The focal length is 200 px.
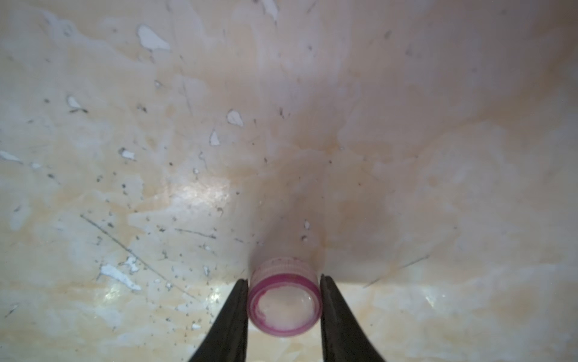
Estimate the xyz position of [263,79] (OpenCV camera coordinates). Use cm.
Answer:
(-0.6, -3.1, 7.2)

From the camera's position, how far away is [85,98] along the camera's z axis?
7.4cm

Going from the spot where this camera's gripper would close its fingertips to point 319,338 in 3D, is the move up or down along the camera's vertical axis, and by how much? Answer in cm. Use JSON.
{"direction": "down", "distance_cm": 3.6}

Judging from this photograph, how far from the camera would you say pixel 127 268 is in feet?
0.330

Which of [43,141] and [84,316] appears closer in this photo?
[43,141]

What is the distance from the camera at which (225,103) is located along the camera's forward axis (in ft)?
0.244

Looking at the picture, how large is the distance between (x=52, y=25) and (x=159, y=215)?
0.070 meters

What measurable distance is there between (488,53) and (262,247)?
0.109 m

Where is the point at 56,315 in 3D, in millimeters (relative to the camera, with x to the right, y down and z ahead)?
(-125, 73, 112)

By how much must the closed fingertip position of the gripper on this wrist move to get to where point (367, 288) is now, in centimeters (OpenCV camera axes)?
(4.3, 0.3, 0.7)

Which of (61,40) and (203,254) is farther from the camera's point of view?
(203,254)

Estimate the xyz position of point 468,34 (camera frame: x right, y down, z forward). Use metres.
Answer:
(0.061, -0.043, 0.066)

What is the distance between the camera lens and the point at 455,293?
0.103 metres

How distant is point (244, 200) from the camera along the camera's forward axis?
3.43 inches

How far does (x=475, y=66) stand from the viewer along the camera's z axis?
2.74 inches

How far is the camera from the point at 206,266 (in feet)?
0.325

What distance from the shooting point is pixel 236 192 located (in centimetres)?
8.6

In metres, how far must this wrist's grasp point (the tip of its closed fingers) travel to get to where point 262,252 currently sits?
0.019

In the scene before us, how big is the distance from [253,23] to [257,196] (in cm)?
5.8

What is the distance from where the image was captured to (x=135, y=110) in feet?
0.248

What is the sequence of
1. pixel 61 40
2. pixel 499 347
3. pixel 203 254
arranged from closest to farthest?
pixel 61 40, pixel 203 254, pixel 499 347

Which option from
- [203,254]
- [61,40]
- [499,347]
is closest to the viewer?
[61,40]

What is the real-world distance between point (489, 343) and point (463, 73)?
14.2 centimetres

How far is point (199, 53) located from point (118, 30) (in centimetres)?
2.7

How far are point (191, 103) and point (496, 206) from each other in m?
0.131

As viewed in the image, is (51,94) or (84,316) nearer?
(51,94)

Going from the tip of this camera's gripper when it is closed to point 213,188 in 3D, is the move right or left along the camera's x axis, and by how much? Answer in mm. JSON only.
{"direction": "left", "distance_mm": 29}
